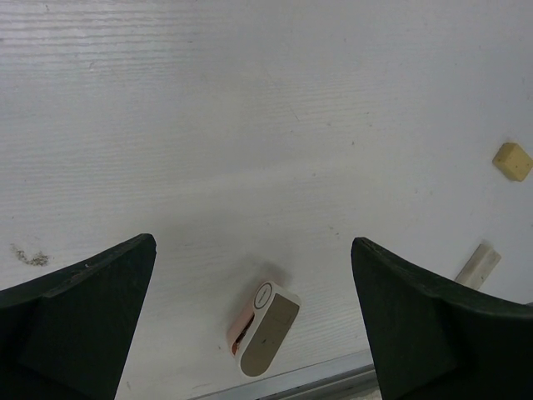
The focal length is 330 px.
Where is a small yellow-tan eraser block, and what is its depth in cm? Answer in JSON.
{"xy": [511, 160], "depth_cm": 28.8}
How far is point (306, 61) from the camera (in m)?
0.227
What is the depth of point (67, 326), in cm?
8.5
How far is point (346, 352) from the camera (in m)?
0.298
